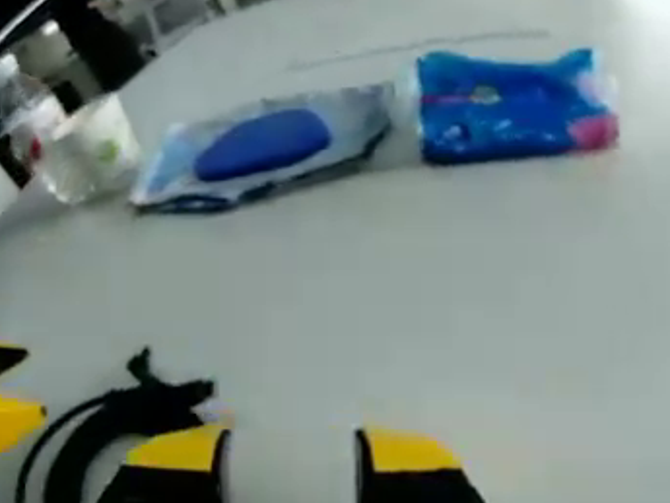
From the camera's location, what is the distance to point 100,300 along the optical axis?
24.2 centimetres

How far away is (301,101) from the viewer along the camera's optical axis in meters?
0.327

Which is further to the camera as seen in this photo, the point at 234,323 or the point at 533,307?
the point at 234,323

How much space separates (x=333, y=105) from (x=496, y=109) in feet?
0.427

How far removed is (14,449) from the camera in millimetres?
167

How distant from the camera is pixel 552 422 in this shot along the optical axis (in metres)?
0.123

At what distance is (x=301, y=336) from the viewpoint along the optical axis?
0.181 metres

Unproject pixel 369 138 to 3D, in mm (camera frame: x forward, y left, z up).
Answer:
(243, -22, 68)

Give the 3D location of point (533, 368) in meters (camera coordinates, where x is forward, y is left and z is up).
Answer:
(0.139, -0.076, -0.044)

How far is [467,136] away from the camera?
0.231m

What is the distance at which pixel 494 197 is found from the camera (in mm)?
207

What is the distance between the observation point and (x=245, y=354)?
182 mm

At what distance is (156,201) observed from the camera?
0.289 meters

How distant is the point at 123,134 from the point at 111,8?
352.5cm

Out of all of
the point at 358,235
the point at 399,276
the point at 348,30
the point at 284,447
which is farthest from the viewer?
the point at 348,30

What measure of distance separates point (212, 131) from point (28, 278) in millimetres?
220

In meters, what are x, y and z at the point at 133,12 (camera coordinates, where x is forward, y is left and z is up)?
(2.578, 1.552, 1.927)

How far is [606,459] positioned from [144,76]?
88.7 cm

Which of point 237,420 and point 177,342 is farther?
point 177,342

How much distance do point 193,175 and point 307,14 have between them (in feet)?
1.614

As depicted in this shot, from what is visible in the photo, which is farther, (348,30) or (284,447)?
(348,30)

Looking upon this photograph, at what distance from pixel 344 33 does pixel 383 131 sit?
1.058ft

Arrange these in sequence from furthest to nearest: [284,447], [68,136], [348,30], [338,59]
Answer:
[348,30] > [338,59] > [68,136] > [284,447]
